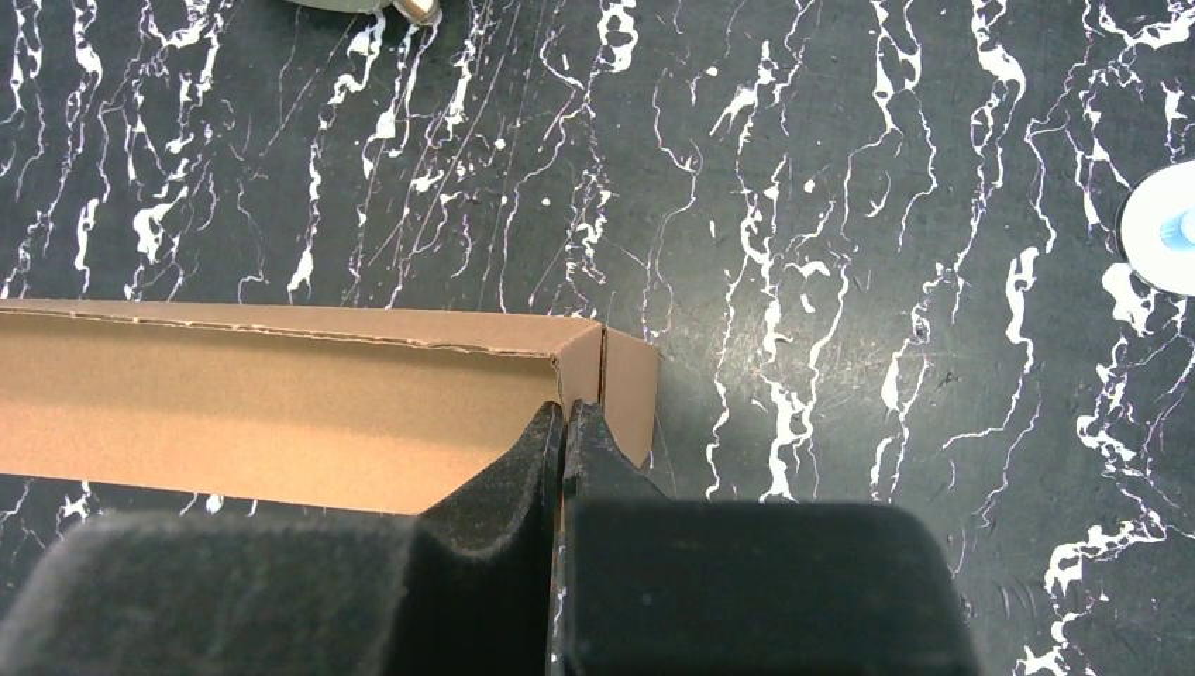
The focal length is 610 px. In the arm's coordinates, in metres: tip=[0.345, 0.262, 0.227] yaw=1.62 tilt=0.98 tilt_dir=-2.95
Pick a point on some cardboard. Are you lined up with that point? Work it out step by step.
Cardboard: pixel (326, 407)
Spot straight below the gripper: (653, 408)
Offset right in the picture ≈ -0.085 m
Offset up in the picture ≈ 0.002 m
Picture right, in the arm's axes = (cos(yaw), sin(yaw)) = (cos(1.62), sin(1.62)) = (-0.049, 0.999)
Picture up, in the arm's axes = (-sin(yaw), cos(yaw)) = (-0.999, -0.049)
Move = offset right × picture right + offset up × picture up = -0.085 × (-0.049, 0.999) + 0.002 × (-0.999, -0.049) = (0.002, -0.085) m
Target = tip + move = (0.345, 0.262) + (0.002, -0.085) = (0.347, 0.177) m
Length of the move = √(0.002² + (-0.085)²) = 0.085 m
Lined up (within 0.02 m)? 0.085 ≥ 0.02, so no
